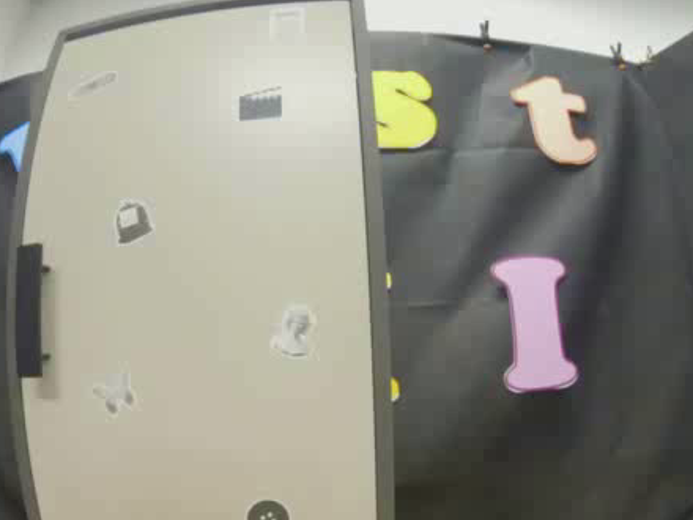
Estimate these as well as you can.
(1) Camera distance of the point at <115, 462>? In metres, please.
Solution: roughly 0.402 m
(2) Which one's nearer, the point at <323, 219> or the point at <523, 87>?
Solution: the point at <323, 219>
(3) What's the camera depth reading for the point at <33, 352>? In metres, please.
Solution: roughly 0.424 m
